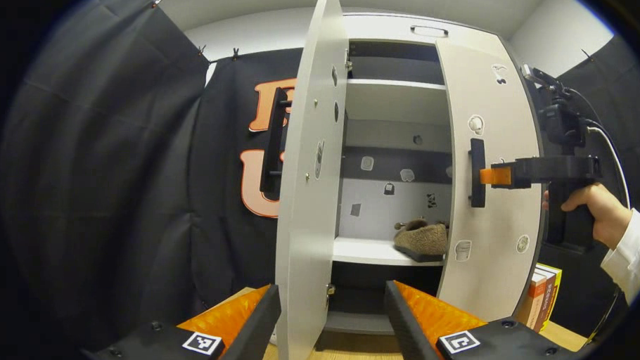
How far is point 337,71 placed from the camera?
0.36m

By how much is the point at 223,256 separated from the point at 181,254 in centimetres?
21.5

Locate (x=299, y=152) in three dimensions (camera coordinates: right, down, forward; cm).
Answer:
(-1.9, -3.0, 21.5)

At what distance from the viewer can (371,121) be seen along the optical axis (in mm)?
707

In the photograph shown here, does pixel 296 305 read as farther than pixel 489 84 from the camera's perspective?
No

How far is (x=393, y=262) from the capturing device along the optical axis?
0.41 meters

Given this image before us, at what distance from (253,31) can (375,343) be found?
1900 millimetres

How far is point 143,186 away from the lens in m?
0.62

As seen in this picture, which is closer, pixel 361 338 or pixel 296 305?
pixel 296 305

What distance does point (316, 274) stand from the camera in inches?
11.92

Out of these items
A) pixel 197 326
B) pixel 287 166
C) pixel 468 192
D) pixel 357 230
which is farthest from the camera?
pixel 357 230

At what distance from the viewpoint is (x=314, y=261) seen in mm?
293

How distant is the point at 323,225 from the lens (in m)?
0.34

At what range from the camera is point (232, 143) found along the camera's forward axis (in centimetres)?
95.4

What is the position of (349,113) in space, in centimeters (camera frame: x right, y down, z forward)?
(9.2, -23.7, 67.2)

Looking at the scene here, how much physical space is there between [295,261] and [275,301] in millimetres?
86

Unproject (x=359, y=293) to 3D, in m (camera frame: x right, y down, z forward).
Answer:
(0.123, 0.413, 0.629)

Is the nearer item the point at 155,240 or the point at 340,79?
the point at 340,79

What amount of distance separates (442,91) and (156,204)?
39.65 inches

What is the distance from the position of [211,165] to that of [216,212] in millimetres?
238

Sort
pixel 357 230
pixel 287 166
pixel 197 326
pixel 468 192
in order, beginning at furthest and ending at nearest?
pixel 357 230 > pixel 468 192 > pixel 287 166 > pixel 197 326

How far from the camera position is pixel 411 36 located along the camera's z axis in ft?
1.48

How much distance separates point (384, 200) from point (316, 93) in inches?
20.72
